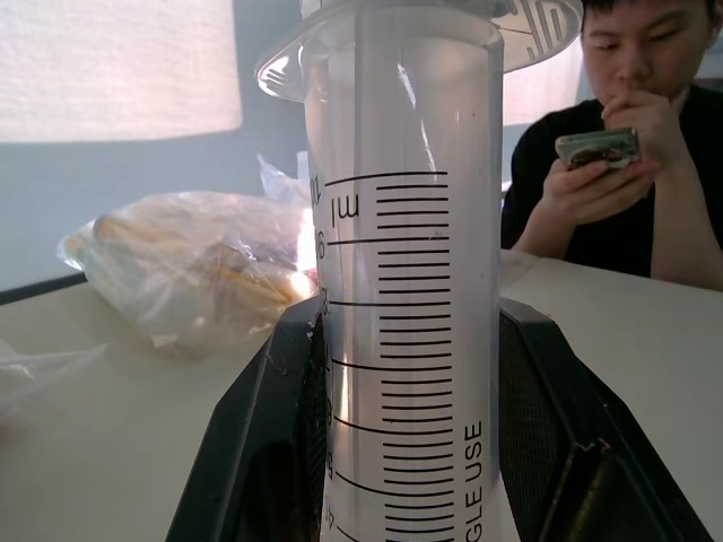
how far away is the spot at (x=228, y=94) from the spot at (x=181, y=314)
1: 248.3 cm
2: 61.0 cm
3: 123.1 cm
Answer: 2
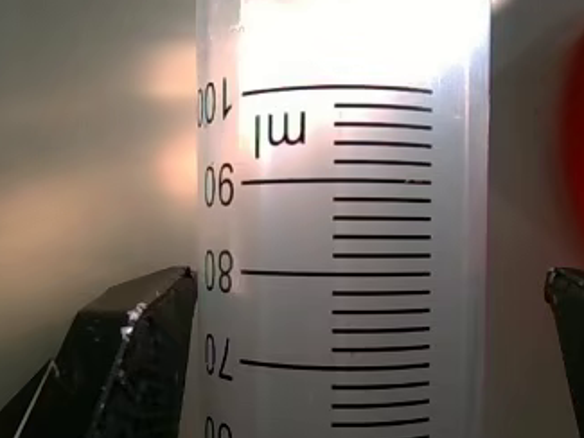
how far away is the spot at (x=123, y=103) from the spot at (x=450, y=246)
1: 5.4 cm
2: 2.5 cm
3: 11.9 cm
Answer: 1
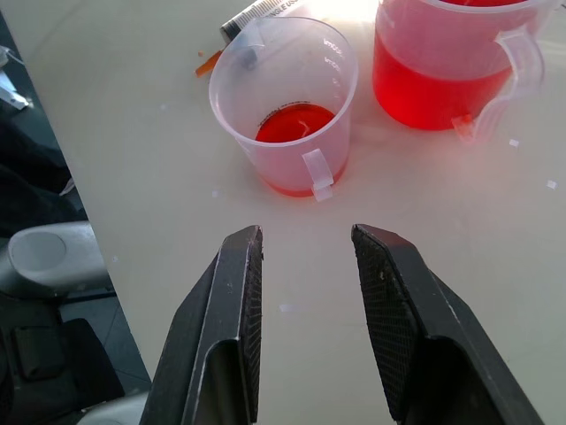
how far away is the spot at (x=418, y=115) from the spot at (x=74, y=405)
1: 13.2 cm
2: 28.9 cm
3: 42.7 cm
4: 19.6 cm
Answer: 3
